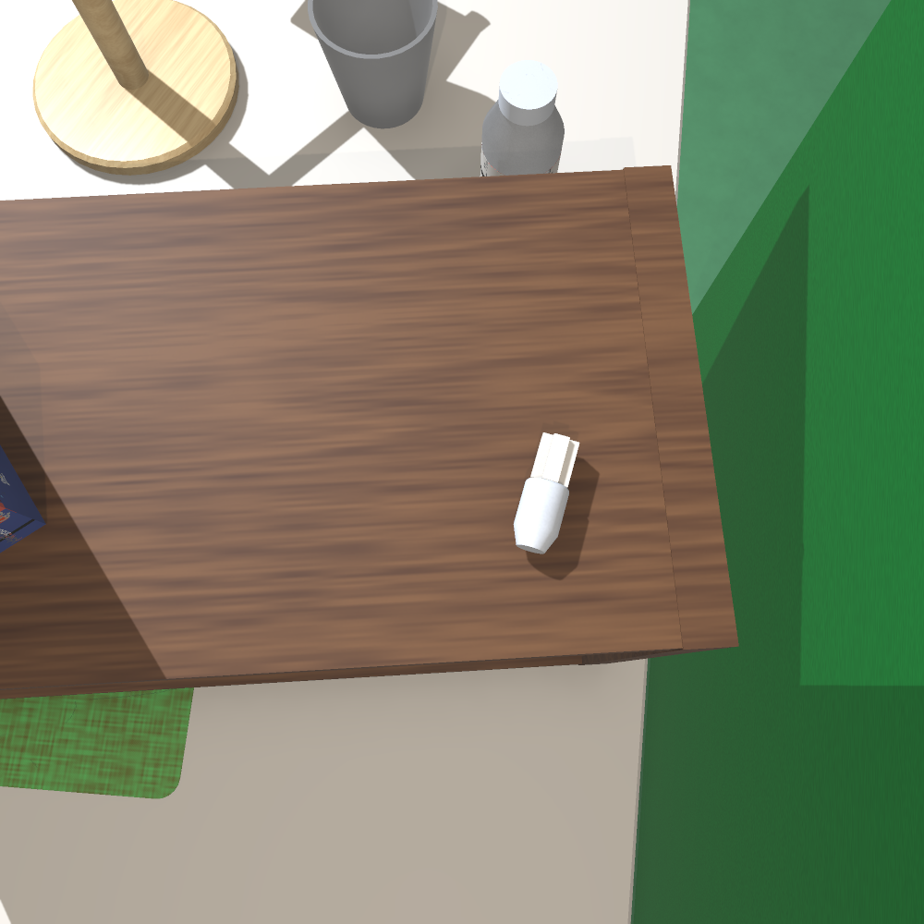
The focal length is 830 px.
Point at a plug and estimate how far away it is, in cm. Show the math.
Pixel: (545, 493)
Edges: (529, 551), (562, 435)
Size in the image = √((562 - 529)² + (551 - 435)²) = 121 px
Actual size ≈ 3.7 cm
Distance = focal length × actual size / size in the image = 830 × 3.7 / 121 = 25.4 cm
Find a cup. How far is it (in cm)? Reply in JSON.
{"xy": [381, 77], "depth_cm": 49.8}
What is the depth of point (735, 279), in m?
1.034
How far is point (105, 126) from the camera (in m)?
0.541
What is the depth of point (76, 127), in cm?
54.1
